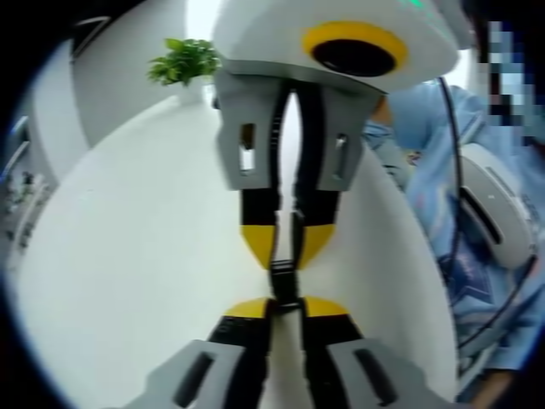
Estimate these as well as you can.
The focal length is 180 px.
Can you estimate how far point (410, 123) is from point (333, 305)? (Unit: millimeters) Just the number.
291

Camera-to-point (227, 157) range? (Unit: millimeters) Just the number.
86

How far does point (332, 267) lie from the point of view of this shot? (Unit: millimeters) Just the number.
142

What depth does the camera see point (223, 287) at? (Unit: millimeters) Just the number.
130

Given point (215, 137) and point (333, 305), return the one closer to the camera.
point (333, 305)

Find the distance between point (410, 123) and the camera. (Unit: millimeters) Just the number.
206

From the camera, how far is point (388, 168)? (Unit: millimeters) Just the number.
782

